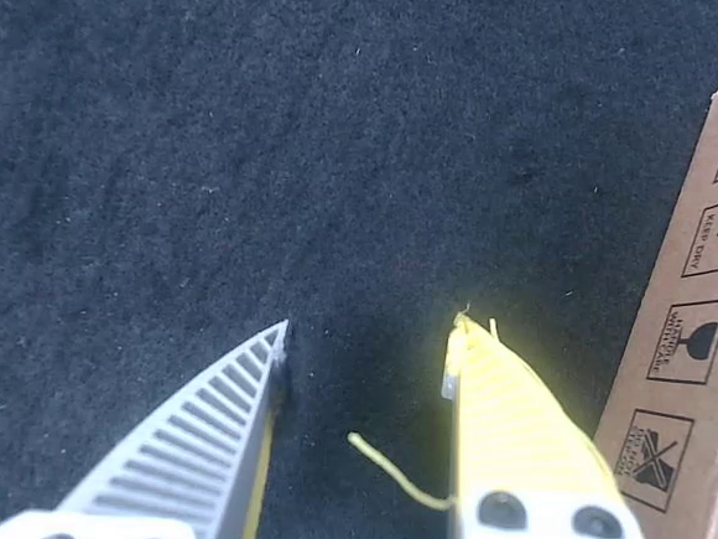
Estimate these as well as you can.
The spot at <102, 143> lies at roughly 16.7 centimeters from the camera.
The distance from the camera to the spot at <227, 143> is 17.2 centimeters.
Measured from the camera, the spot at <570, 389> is 17.3 centimeters away.
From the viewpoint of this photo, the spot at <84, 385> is 15.6 centimeters away.
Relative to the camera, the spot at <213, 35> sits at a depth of 17.6 centimeters.
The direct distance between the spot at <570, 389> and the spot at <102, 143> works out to 15.8 centimeters.
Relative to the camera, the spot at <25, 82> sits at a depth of 16.6 centimeters.
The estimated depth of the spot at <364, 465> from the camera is 16.2 centimeters.
